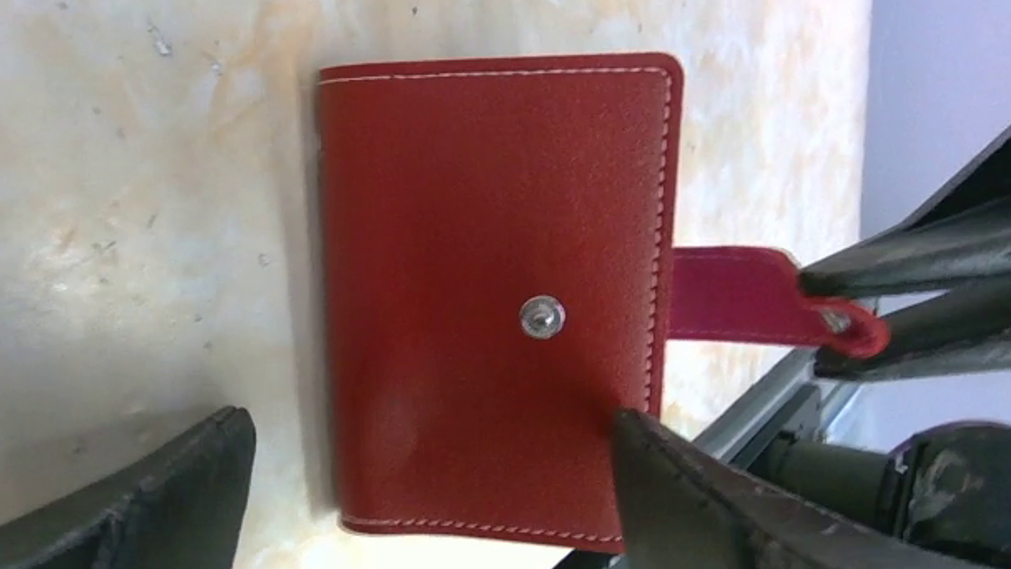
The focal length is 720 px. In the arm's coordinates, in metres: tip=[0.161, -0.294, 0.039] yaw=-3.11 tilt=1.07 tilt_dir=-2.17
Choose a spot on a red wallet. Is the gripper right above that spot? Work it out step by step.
Red wallet: pixel (516, 290)
Where the gripper would land: (372, 415)
Offset right in the picture ≈ 0.014 m
Offset up in the picture ≈ 0.028 m
Picture right, in the arm's axes = (cos(yaw), sin(yaw)) = (cos(-3.11), sin(-3.11)) = (-1.000, -0.032)
Picture up, in the arm's axes = (-sin(yaw), cos(yaw)) = (0.032, -1.000)
Move = offset right · picture right + offset up · picture up = 0.014 · (-1.000, -0.032) + 0.028 · (0.032, -1.000) = (-0.013, -0.028) m
Target = tip + move = (0.161, -0.294) + (-0.013, -0.028) = (0.148, -0.322) m
Length of the move = √((-0.013)² + (-0.028)²) = 0.031 m
Lined up (within 0.02 m)? 0.031 ≥ 0.02, so no
